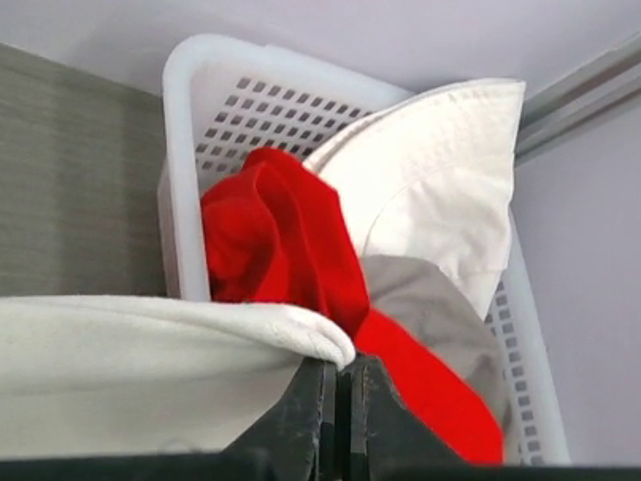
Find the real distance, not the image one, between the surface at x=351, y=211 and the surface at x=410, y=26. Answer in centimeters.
Approximately 11.9 centimeters.
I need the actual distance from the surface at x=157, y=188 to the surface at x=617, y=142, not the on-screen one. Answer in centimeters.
Approximately 31.0 centimeters.
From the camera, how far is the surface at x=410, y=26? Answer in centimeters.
Approximately 38.4 centimeters.
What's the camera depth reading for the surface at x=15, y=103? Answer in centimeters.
Approximately 37.1 centimeters.
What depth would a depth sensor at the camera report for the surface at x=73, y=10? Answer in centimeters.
Approximately 36.1 centimeters.
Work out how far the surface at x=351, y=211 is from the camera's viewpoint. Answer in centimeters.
Approximately 41.5 centimeters.
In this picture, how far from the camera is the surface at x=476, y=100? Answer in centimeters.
Approximately 41.4 centimeters.
